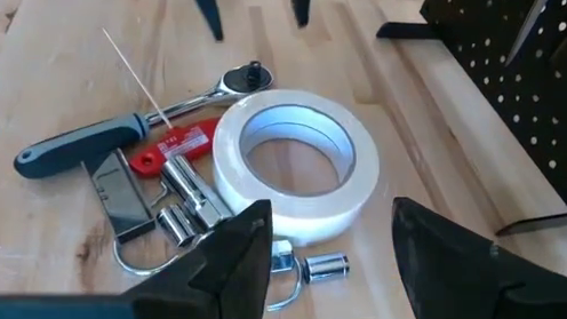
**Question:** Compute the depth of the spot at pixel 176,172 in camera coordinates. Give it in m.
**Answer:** 0.248 m

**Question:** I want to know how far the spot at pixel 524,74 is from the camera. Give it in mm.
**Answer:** 313 mm

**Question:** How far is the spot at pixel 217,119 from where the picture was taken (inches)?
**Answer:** 11.4 in

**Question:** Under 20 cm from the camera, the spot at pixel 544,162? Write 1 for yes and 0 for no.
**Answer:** 0

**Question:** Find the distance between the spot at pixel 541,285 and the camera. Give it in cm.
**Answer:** 5.9 cm

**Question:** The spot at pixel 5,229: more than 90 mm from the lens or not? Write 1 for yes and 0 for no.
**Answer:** 1

